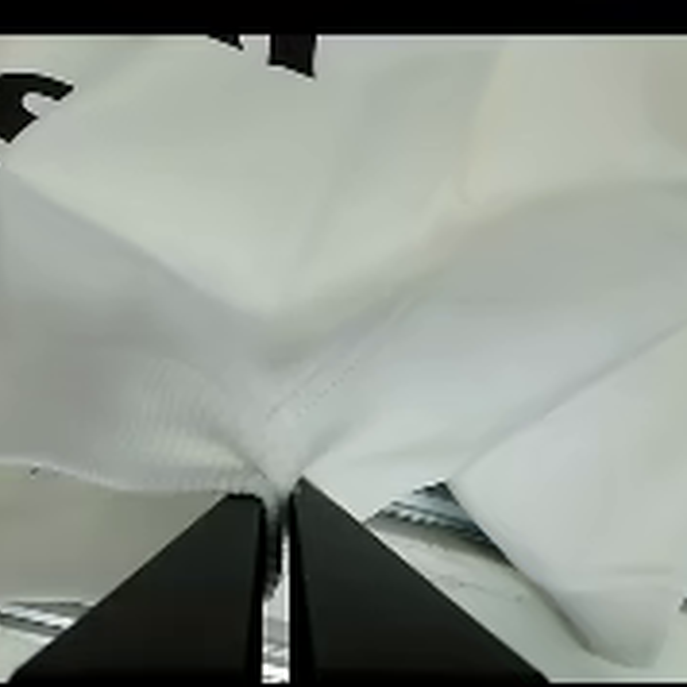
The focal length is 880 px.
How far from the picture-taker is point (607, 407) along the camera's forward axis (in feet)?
1.315

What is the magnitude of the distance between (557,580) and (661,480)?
6.7cm

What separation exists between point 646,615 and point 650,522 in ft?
0.164

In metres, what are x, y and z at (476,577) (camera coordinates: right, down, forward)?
(0.066, 0.115, 0.436)

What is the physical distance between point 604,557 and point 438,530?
0.254 ft

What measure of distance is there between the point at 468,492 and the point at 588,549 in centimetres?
6.5

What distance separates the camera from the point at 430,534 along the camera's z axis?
42.7 cm

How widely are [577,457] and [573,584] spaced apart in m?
0.066

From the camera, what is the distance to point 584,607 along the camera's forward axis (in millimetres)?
429

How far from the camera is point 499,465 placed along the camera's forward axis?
40.5 cm

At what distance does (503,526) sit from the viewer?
41.5cm

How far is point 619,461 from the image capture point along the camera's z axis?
40.9 cm

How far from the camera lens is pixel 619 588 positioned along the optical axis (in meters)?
0.426

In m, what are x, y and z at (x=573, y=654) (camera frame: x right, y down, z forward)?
(0.117, 0.159, 0.453)

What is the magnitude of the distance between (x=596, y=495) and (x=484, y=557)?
0.062m

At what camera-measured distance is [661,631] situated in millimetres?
435

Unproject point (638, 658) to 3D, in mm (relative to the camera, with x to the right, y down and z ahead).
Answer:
(146, 156, 443)

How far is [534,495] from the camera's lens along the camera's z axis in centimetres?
41.0
